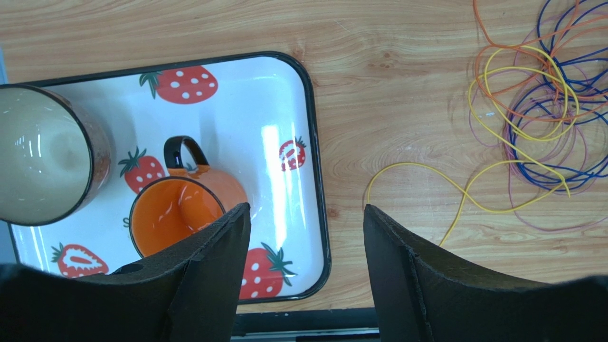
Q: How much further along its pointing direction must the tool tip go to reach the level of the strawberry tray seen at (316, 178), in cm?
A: 12.8
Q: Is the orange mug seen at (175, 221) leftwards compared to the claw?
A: yes
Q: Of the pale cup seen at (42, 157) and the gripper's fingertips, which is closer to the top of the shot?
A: the pale cup seen at (42, 157)
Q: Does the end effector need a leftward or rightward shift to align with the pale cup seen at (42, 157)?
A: left
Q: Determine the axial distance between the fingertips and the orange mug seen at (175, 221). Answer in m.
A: 0.086
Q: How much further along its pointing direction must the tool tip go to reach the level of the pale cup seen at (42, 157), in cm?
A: 13.9
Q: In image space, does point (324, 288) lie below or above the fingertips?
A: below
